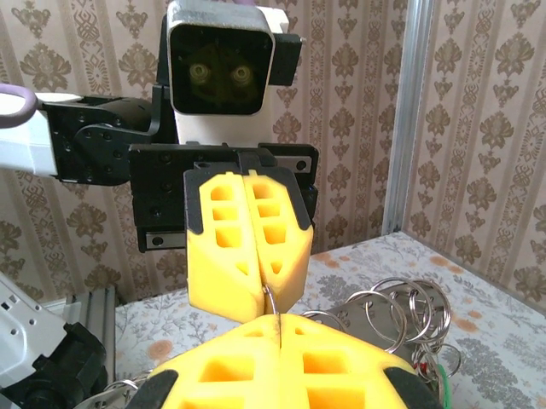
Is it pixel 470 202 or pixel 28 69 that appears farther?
pixel 470 202

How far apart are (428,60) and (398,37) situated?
0.286ft

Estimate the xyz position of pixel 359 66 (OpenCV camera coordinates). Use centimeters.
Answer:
(19.0, -31.0, 74.8)

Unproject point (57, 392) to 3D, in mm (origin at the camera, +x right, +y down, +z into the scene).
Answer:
(-222, 192, 335)

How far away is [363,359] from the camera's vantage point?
2.64 inches

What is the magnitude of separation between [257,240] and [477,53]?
0.742 metres

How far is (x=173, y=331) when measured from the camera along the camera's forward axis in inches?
22.52

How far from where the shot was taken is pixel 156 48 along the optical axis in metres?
0.577

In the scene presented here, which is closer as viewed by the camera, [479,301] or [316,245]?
[479,301]

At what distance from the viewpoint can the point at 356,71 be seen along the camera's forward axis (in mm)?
749

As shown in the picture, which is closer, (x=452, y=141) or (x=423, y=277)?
(x=423, y=277)

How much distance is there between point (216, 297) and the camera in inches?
4.82

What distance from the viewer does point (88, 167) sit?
233 mm

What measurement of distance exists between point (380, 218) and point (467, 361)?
489mm

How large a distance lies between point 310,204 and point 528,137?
0.614 m

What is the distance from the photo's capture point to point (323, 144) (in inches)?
30.82

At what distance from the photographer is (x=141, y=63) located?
0.575 m

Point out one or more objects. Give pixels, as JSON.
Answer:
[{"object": "wire", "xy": [270, 300]}, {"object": "green tag", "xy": [441, 377]}]
